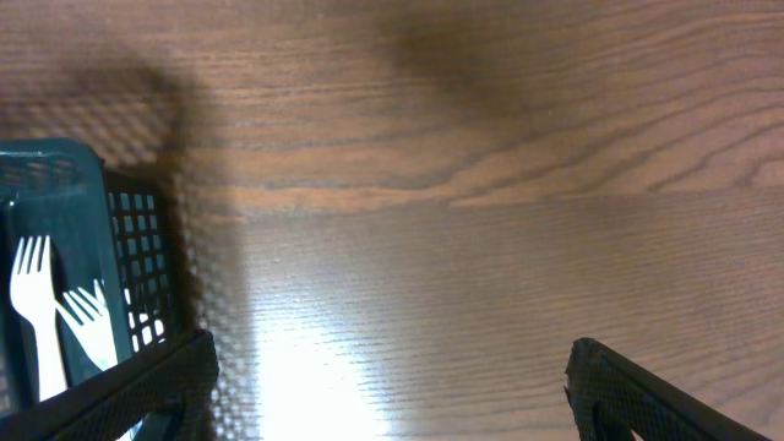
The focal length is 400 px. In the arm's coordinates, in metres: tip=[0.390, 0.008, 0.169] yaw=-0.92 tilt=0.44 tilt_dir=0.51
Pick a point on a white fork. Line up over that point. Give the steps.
White fork: pixel (33, 301)
Spot straight below the gripper: (372, 270)
Offset right in the image ≈ -0.216 m
Offset up in the image ≈ -0.019 m
Image right, in the arm's axes = (cos(yaw), sin(yaw)) = (cos(-0.92), sin(-0.92)) = (0.606, -0.796)
Image up, in the arm's axes = (-sin(yaw), cos(yaw)) = (0.796, 0.606)
Move = offset right × image right + offset up × image up = -0.216 × (0.606, -0.796) + (-0.019) × (0.796, 0.606) = (-0.146, 0.160) m
Goal = tip + move = (0.390, 0.008) + (-0.146, 0.160) = (0.244, 0.168) m
Distance to move = √((-0.146)² + 0.160²) = 0.217 m
Lined up already (within 0.02 m)? 0.217 ≥ 0.02, so no
